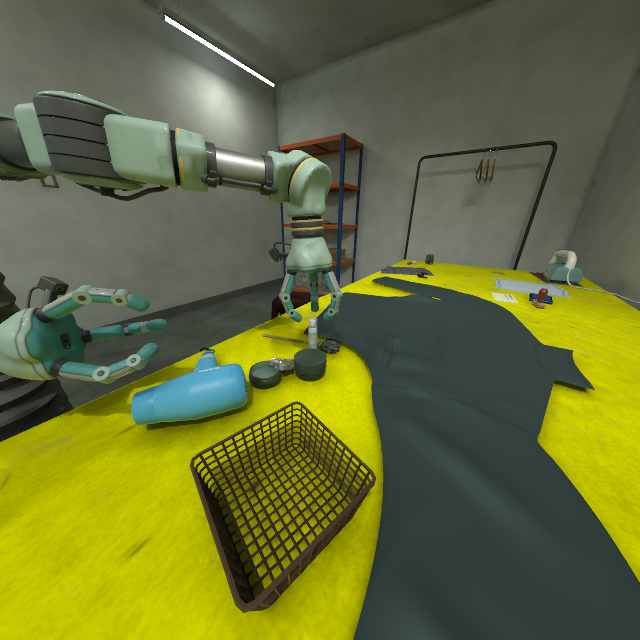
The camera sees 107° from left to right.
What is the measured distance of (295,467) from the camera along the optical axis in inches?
11.77

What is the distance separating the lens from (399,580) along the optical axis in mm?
192

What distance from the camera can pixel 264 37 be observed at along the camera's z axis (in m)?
2.243

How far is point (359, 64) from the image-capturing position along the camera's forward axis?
245.6 centimetres

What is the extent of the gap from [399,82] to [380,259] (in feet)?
5.632

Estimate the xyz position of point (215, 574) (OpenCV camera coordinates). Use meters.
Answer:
(-0.093, 0.226, 0.209)

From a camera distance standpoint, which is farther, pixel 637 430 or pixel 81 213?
pixel 81 213

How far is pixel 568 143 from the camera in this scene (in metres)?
1.860

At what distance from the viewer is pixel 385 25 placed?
2.089 metres

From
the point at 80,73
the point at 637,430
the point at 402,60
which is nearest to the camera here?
the point at 637,430

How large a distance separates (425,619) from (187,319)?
2.809 meters

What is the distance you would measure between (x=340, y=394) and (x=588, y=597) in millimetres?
308

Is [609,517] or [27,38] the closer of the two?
[609,517]

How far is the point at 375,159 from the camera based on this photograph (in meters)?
2.660

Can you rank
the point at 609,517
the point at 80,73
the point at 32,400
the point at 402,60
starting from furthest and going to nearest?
the point at 402,60 → the point at 80,73 → the point at 32,400 → the point at 609,517

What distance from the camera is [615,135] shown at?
5.468 ft

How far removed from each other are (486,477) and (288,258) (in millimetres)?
414

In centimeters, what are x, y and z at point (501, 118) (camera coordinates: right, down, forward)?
(156.2, -173.4, 201.8)

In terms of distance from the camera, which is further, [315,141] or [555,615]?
[315,141]

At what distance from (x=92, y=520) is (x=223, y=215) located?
3.127 metres

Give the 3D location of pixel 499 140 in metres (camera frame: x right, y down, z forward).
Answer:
(1.582, -1.582, 2.067)

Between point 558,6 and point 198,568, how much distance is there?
11.197 feet

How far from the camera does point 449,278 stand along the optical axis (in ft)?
4.202
